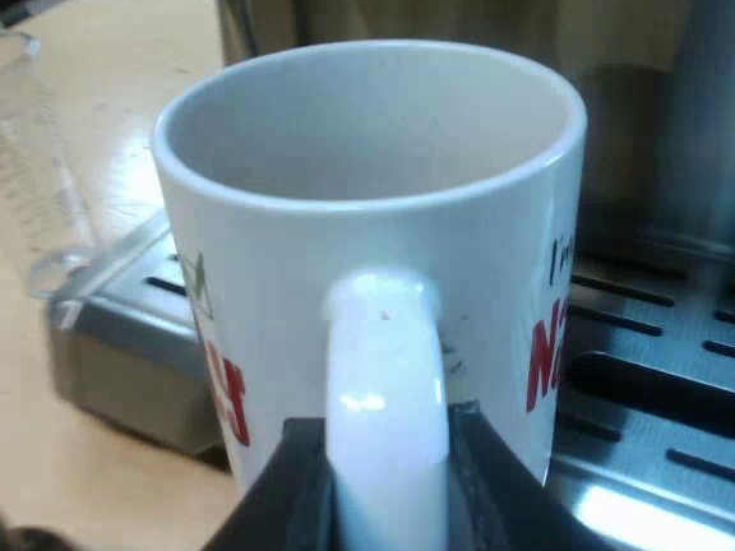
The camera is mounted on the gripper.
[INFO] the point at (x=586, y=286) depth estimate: 26.7 centimeters.
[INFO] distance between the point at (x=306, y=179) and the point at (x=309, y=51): 3.0 centimeters.
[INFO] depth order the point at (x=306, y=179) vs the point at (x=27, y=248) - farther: The point at (x=27, y=248).
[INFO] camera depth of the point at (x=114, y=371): 28.0 centimeters.
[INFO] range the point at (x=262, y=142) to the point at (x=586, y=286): 13.7 centimeters.
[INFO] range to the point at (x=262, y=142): 17.9 centimeters.
